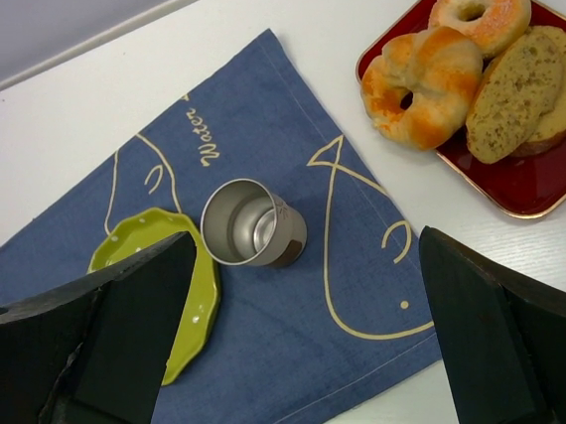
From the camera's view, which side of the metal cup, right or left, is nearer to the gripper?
right

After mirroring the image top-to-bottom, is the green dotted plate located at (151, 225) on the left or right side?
left

